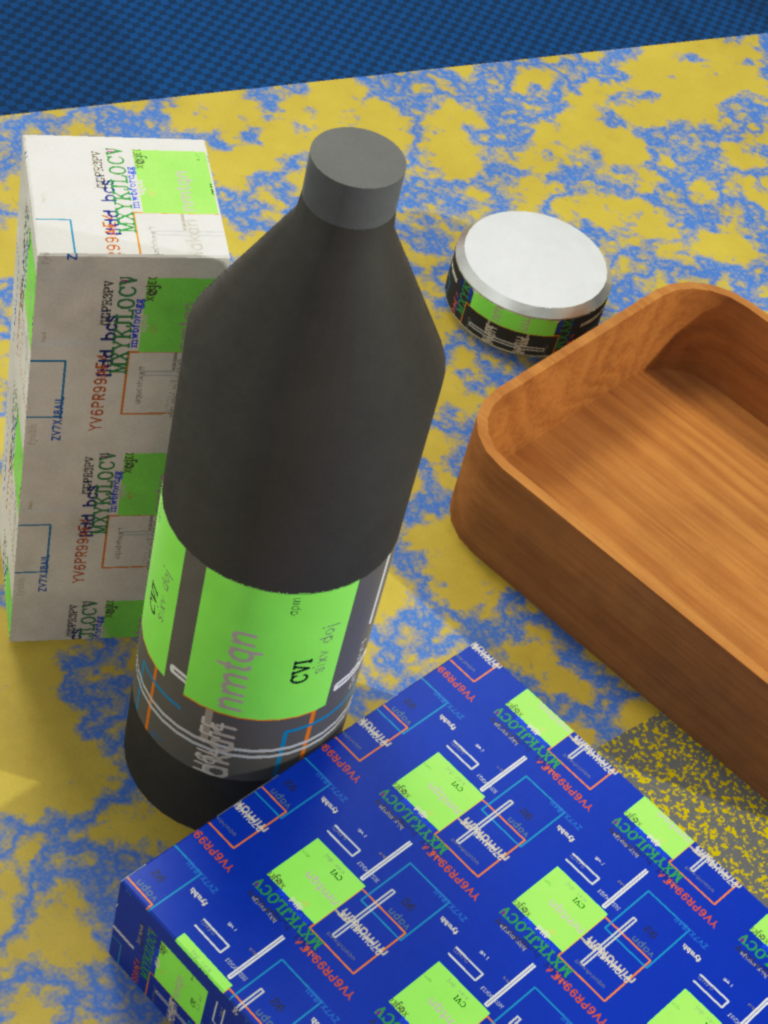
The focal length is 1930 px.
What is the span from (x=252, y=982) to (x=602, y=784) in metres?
0.17

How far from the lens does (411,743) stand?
76.6 cm

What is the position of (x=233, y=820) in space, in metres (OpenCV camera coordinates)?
(-0.057, 0.116, 0.727)

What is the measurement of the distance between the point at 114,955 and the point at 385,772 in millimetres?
124

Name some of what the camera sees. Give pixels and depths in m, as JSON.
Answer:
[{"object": "can", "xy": [527, 282], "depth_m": 1.003}, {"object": "box", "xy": [97, 371], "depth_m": 0.719}]

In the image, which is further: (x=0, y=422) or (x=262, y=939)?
(x=0, y=422)

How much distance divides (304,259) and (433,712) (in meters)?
0.24

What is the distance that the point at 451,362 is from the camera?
100.3 centimetres

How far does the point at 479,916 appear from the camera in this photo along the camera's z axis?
71.9 centimetres

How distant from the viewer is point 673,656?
847mm

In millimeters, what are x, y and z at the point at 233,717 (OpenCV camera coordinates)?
(-57, 77, 726)

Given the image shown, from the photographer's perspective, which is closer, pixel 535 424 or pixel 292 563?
pixel 292 563

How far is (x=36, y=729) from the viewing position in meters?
0.80

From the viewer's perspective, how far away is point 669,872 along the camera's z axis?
74.8 cm

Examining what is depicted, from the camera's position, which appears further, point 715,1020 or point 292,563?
point 715,1020

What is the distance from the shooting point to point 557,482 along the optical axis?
3.122 ft

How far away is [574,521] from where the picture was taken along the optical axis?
856 mm

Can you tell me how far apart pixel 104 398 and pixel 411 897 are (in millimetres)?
220
